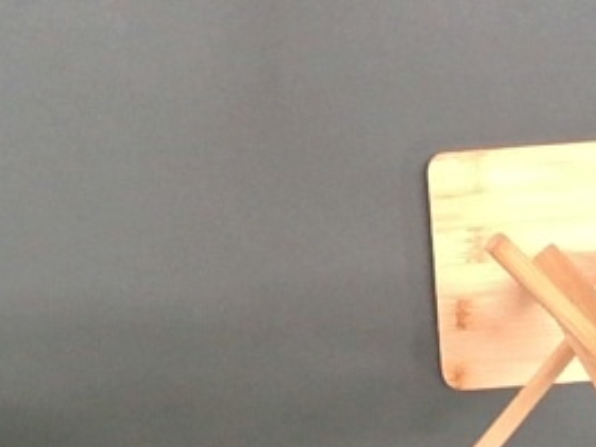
From the lens, the spot at (x=7, y=298) is about 62.6 centimetres away.
The distance between the lens and the spot at (x=411, y=386) is 60.7 centimetres.
Along the camera's viewing axis, the spot at (x=112, y=427) is 63.4 centimetres out.
The spot at (x=404, y=17) lies at roughly 56.4 centimetres from the camera.
The estimated depth of the spot at (x=14, y=386) from the camera is 63.7 centimetres.
Seen from the camera, the spot at (x=207, y=53) lies at a depth of 58.2 centimetres.
Along the camera's viewing axis, the spot at (x=501, y=105) is 56.7 centimetres out.
